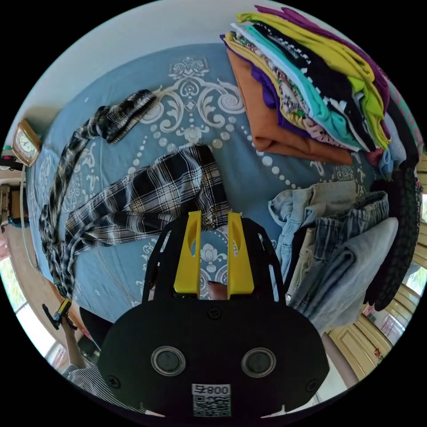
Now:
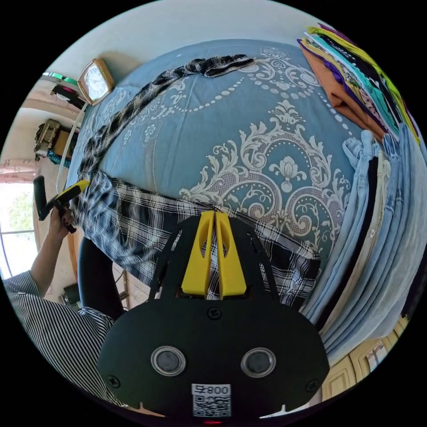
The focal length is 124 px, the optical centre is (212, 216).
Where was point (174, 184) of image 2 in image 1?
[128, 275]
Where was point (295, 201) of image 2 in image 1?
[221, 276]
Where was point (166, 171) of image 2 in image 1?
[117, 267]
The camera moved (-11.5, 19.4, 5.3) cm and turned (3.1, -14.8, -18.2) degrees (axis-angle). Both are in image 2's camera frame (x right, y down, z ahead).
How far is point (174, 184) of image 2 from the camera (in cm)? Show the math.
In image 1: (128, 275)
Lens distortion: too large to triangulate
Depth by eye ≈ 27.9 cm
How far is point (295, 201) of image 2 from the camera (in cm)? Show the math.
In image 1: (221, 276)
Lens distortion: too large to triangulate
Depth by eye ≈ 20.5 cm
